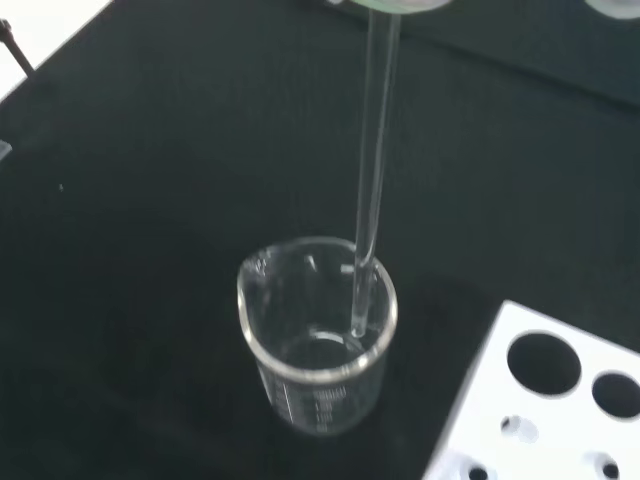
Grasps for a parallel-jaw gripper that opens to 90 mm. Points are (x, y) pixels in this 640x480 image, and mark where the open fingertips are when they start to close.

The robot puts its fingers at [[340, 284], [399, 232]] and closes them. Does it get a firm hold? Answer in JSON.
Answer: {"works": false, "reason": "blocked"}

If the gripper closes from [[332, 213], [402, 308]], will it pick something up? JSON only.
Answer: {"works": false, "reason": "blocked"}

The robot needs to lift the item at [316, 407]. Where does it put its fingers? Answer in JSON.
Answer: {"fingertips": [[217, 266], [407, 250]]}

